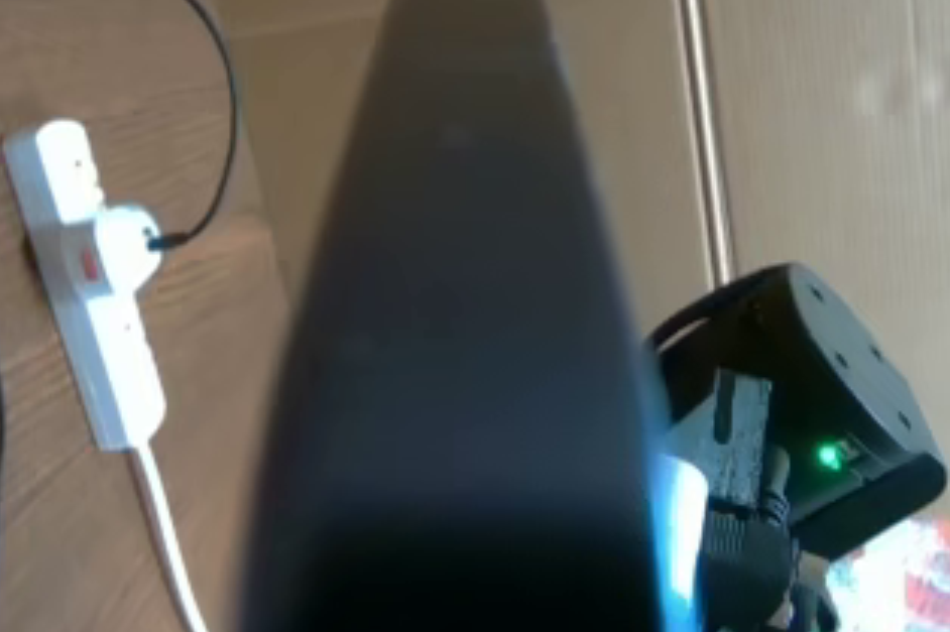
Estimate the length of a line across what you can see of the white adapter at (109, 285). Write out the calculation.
Physical span ≈ 20.6 cm
Edges: (56, 123), (157, 431)
Apparent span = √((157 - 56)² + (431 - 123)²) = 324 px
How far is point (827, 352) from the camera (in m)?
0.235
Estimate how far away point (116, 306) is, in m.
0.611
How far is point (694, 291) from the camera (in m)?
0.981
